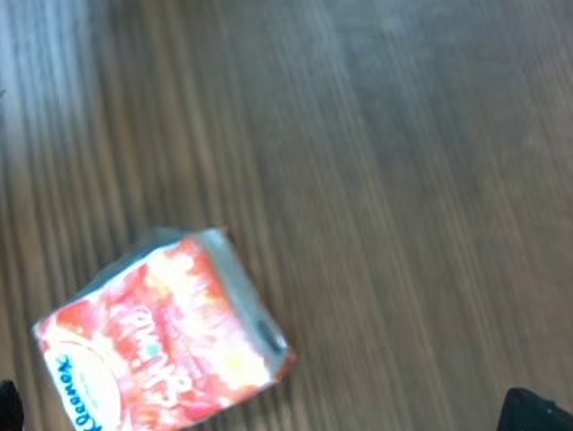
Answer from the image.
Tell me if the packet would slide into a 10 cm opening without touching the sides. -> yes
